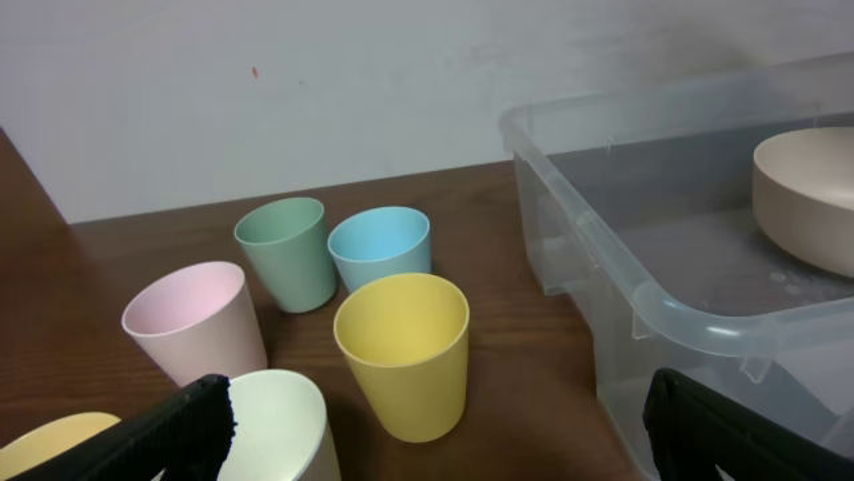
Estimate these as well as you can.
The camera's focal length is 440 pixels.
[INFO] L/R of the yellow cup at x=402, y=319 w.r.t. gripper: left
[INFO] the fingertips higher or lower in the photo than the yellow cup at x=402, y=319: lower
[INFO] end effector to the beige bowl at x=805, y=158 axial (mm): 298
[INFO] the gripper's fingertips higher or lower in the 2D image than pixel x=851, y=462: higher
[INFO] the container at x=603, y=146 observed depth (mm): 372
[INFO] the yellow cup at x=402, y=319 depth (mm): 285
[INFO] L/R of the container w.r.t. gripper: right
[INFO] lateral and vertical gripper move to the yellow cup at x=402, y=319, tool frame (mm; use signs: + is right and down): (-18, 99)
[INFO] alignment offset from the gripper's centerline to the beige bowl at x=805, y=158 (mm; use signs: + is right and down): (327, 27)
